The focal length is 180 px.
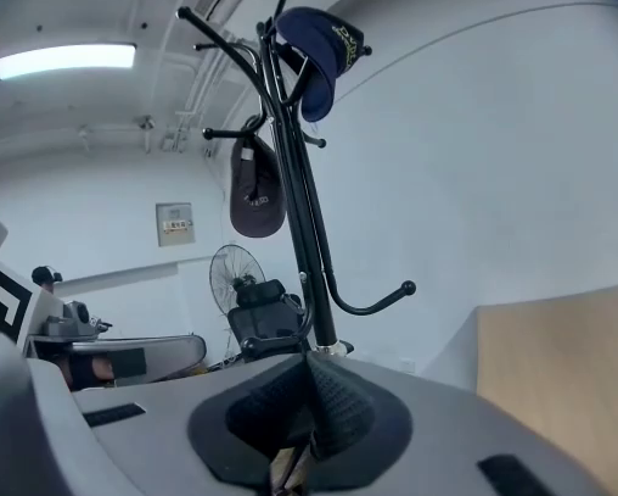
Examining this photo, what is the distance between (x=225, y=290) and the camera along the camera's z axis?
6.259 ft

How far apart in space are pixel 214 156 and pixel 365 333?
10.792 ft

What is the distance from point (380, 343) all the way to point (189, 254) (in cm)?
252.1

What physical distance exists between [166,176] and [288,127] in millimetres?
2928

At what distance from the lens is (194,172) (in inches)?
97.83

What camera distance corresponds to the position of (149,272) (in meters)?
1.924

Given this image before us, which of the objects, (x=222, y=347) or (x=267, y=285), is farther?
(x=222, y=347)

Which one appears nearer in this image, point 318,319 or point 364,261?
point 318,319

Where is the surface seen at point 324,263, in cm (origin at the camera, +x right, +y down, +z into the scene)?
(2.3, 2.4, 27.4)

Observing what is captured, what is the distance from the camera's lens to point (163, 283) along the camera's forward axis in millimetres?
2025

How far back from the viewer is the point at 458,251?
83.0 cm

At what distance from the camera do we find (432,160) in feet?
2.851

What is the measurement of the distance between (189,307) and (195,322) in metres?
0.223

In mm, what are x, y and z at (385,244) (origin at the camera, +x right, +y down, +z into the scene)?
(477, -27, 1115)

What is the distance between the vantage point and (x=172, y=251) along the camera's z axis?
84.33 inches

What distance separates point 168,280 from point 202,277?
47.1cm

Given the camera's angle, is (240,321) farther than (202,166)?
No

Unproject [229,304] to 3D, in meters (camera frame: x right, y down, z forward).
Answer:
(-0.891, 0.619, 1.897)

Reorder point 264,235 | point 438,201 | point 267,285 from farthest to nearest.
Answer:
point 267,285, point 438,201, point 264,235

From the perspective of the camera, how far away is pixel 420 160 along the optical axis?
914 millimetres

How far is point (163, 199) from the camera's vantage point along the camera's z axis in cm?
214.9

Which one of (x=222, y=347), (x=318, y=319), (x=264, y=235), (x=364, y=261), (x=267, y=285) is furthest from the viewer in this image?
(x=222, y=347)

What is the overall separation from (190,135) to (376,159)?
2.664 m
